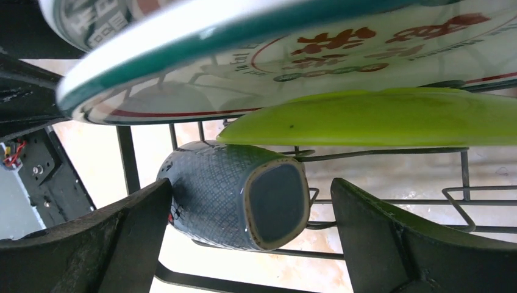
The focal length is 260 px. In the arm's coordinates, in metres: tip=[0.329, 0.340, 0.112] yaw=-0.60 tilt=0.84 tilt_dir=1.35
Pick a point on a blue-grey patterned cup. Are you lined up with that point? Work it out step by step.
Blue-grey patterned cup: at (239, 210)
Where the gripper would land if lowered vertically: (251, 184)
Offset right in the image ≈ 0.008 m (as if seen from straight overhead; perspective puts the point's pixel left of the landing spot)
Offset up in the image ≈ -0.004 m
Image right, in the arm's axes = (cos(yaw), sin(yaw)) = (cos(-0.60), sin(-0.60)) = (0.825, -0.565)
Image up, in the arm's axes = (-sin(yaw), cos(yaw)) = (0.565, 0.825)
Move = offset right × image right + offset up × image up = 0.008 × (0.825, -0.565) + (-0.004) × (0.565, 0.825) = (0.004, -0.008) m
New position = tip + move = (0.329, 0.340) + (0.004, -0.008) = (0.333, 0.332) m
Distance to move = √(0.004² + (-0.008)²) = 0.009 m
Lined up (within 0.02 m)? 0.009 < 0.02, so yes
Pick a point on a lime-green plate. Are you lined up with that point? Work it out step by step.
Lime-green plate: at (286, 127)
Where the gripper would land if lowered vertically: (251, 184)
Offset right in the image ≈ 0.030 m
Offset up in the image ≈ 0.033 m
Image right, in the arm's axes = (cos(yaw), sin(yaw)) = (cos(-0.60), sin(-0.60)) = (0.825, -0.565)
Image up, in the arm's axes = (-sin(yaw), cos(yaw)) = (0.565, 0.825)
Move = offset right × image right + offset up × image up = 0.030 × (0.825, -0.565) + 0.033 × (0.565, 0.825) = (0.043, 0.010) m
New position = tip + move = (0.329, 0.340) + (0.043, 0.010) = (0.372, 0.350) m
Distance to move = √(0.043² + 0.010²) = 0.044 m
Lined up (within 0.02 m)? 0.044 ≥ 0.02, so no
